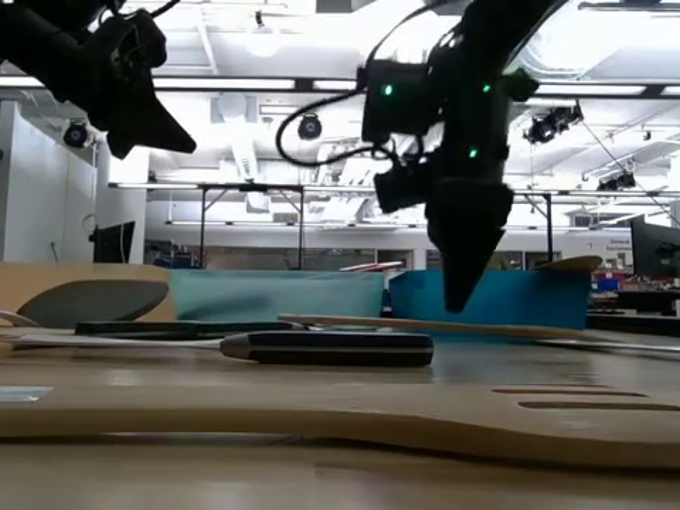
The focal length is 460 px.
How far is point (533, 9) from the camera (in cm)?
39.8
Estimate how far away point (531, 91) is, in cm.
41.1
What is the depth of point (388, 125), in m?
0.43
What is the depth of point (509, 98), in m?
0.41
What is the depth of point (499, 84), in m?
0.40
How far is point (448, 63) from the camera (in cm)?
40.9
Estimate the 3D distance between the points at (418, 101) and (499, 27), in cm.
8.7
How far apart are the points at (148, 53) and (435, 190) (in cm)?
31.7
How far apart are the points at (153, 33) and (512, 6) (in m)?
0.32
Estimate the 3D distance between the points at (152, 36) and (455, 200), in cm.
32.0
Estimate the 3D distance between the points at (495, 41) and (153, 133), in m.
0.32
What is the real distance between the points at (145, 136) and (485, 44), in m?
0.32
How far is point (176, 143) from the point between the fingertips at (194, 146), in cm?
1.8
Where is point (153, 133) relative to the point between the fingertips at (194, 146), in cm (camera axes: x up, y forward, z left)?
0.7, -2.1, 3.5
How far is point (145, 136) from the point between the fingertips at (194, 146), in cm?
4.9
